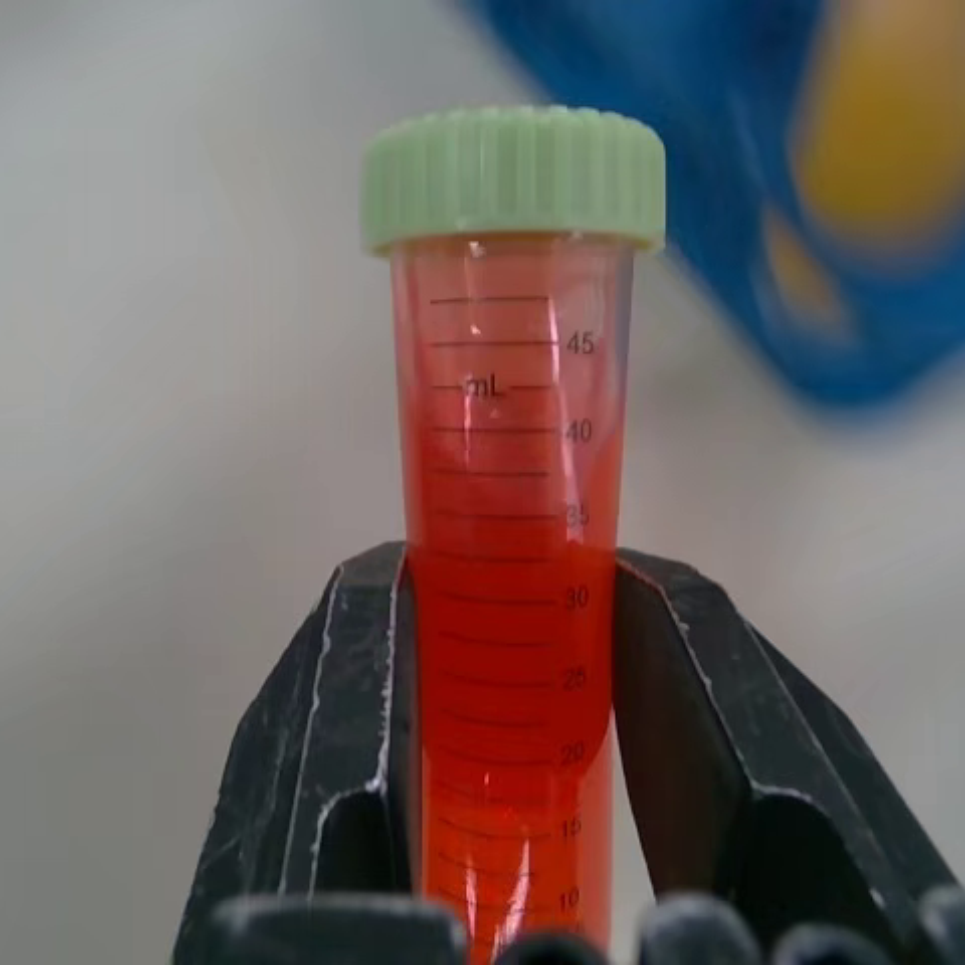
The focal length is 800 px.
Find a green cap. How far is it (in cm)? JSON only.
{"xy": [515, 175], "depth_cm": 7.5}
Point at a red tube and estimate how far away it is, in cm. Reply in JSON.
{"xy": [511, 602], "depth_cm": 8.5}
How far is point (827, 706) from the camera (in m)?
0.065
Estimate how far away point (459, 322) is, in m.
0.081
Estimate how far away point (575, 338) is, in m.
0.081
